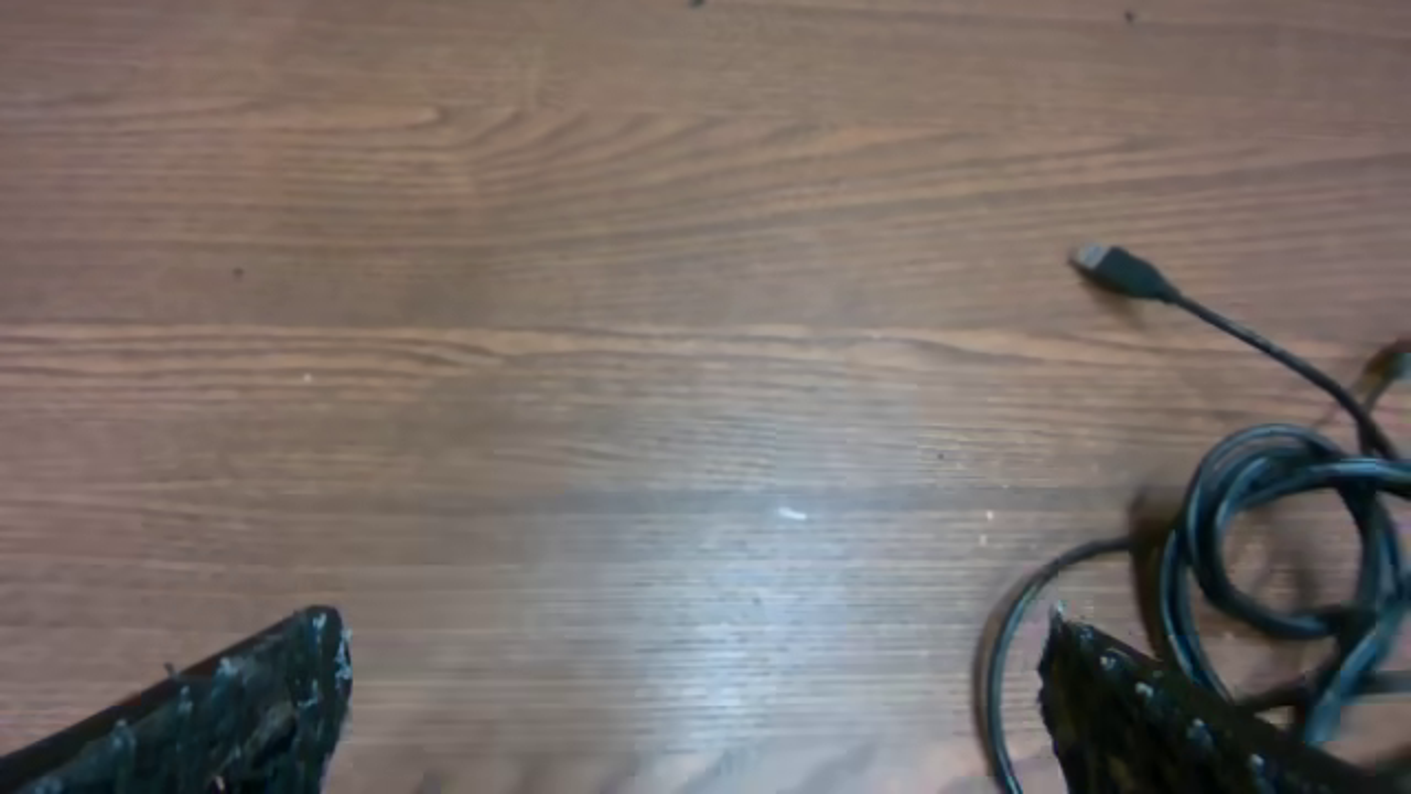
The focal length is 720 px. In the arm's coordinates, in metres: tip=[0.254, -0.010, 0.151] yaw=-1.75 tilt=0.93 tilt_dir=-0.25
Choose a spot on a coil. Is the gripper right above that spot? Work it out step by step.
Coil: pixel (1268, 541)
Going straight down, the gripper lands at: (657, 720)
Error right in the picture ~ 0.248 m
Error up in the picture ~ 0.068 m
Picture right, in the arm's axes = (cos(yaw), sin(yaw)) = (cos(-1.75), sin(-1.75)) = (-0.178, -0.984)
Picture up, in the arm's axes = (-sin(yaw), cos(yaw)) = (0.984, -0.178)
Move = error right * picture right + error up * picture up = 0.248 * (-0.178, -0.984) + 0.068 * (0.984, -0.178) = (0.023, -0.256) m
New position = tip + move = (0.254, -0.010) + (0.023, -0.256) = (0.277, -0.266) m
Length of the move = sqrt(0.023**2 + (-0.256)**2) = 0.257 m
Lined up (within 0.02 m)? 0.257 >= 0.02, so no
